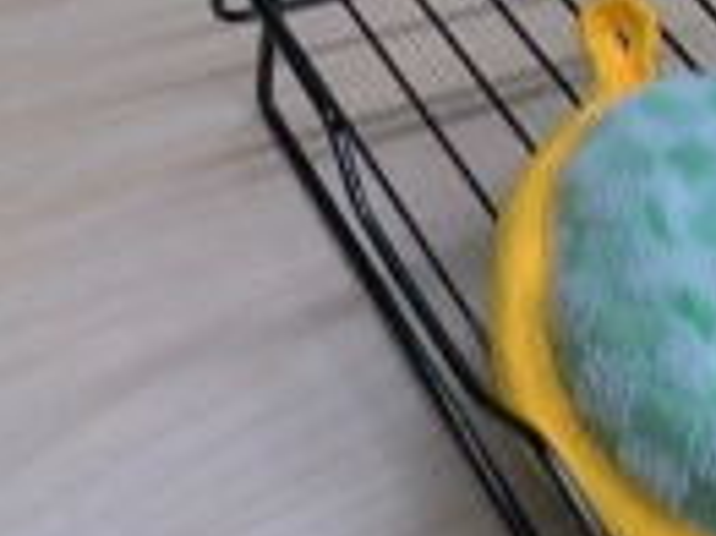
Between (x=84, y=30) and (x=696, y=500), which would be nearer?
(x=696, y=500)

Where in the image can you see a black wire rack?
[401,319]

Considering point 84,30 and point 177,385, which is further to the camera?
point 84,30

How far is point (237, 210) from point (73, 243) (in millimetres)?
41

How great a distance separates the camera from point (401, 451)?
0.842 ft

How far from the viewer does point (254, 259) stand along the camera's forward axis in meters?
0.28

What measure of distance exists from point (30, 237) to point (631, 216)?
139mm

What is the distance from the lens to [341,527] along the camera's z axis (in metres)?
0.24

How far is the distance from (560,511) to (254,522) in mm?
65

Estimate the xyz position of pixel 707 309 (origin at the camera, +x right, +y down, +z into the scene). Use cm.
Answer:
(6.0, 0.7, 20.8)

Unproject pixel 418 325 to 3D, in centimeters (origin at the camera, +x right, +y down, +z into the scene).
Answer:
(1.3, 1.4, 27.8)

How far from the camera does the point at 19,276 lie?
0.27m

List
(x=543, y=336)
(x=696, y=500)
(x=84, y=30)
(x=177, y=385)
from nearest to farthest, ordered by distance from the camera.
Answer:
(x=696, y=500)
(x=543, y=336)
(x=177, y=385)
(x=84, y=30)

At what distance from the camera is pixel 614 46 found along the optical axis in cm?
27.9

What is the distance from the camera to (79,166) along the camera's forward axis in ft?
0.96

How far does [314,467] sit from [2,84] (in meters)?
0.13

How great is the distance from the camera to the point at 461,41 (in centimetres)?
34.1

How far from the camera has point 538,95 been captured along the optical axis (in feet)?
1.08
